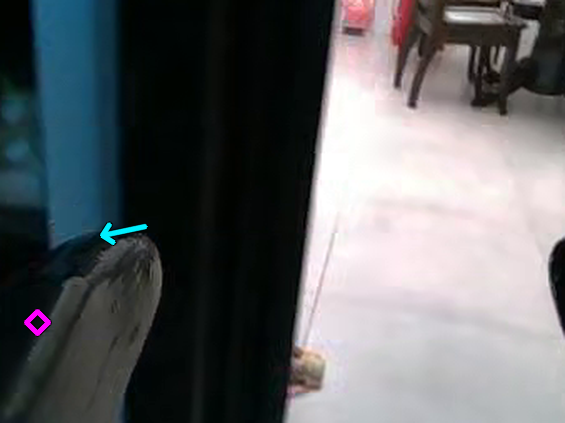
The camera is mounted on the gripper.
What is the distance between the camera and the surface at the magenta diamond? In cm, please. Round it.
7 cm
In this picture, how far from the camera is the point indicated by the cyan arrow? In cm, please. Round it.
9 cm
